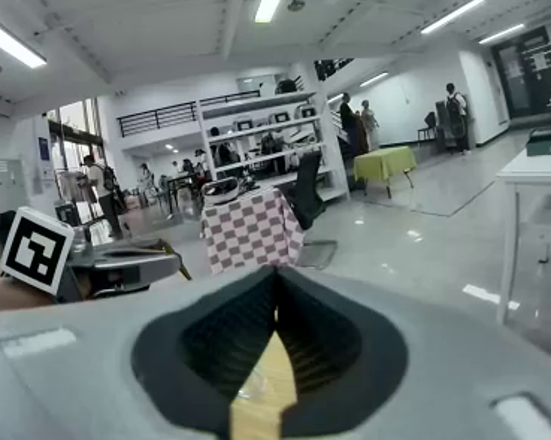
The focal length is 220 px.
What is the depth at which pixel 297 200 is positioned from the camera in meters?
1.861

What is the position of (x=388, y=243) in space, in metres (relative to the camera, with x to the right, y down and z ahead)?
(1.082, 0.266, 2.105)

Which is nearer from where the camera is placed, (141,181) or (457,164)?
(457,164)

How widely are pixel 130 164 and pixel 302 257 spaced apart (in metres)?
3.823

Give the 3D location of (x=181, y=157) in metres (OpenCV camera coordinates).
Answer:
(-1.959, -1.228, 4.316)

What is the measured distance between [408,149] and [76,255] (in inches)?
151.15

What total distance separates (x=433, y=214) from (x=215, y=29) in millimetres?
3706

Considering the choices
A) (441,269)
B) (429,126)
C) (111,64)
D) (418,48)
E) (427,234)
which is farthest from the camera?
(429,126)

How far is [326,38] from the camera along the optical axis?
324.3 centimetres

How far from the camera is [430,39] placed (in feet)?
10.307

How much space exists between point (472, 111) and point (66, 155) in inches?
336.67

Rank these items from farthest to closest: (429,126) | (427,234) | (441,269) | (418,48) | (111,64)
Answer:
(429,126), (418,48), (111,64), (427,234), (441,269)

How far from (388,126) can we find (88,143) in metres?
6.738

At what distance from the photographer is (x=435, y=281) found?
143.9 centimetres

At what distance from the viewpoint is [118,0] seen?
4.151ft

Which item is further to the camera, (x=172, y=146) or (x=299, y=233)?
(x=172, y=146)

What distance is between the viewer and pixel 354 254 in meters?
2.129

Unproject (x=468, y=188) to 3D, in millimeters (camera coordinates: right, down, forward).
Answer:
(2578, -264, 2508)

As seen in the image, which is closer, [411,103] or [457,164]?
[457,164]

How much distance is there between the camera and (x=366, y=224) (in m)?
2.665

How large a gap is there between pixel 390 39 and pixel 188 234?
5787 mm

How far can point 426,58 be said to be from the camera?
139.94 inches

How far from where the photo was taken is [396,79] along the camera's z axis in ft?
13.642
